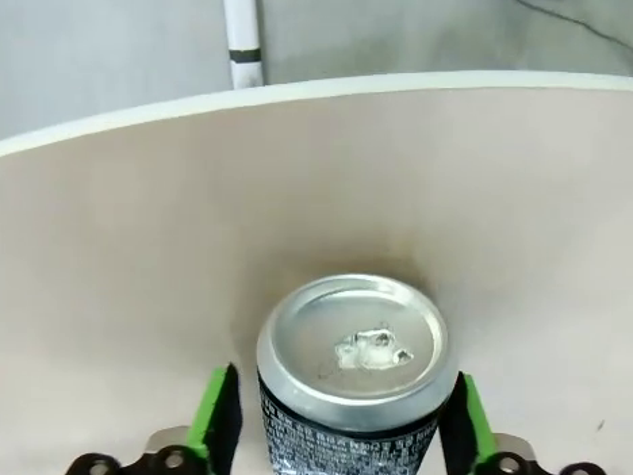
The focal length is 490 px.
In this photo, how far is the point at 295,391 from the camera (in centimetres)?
10.2

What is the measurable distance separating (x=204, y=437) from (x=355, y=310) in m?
0.047

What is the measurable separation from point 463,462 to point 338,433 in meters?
0.035

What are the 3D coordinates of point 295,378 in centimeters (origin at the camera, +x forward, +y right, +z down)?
(10.3, -0.4, 3.0)

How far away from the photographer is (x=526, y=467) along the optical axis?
0.093 meters

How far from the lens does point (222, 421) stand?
0.393 feet

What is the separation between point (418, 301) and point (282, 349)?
0.035 meters

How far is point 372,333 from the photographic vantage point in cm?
11.3

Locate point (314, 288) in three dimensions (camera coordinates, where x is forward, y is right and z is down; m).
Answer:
(0.116, 0.000, 0.012)

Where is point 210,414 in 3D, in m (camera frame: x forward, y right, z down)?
(0.115, -0.027, 0.044)

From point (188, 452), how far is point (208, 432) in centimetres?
1.1

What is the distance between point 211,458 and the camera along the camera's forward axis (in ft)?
0.349

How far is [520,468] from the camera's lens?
0.302ft

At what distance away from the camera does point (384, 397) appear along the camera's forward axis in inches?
3.95

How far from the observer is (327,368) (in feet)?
0.352

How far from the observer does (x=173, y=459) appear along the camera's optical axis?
9.7 centimetres
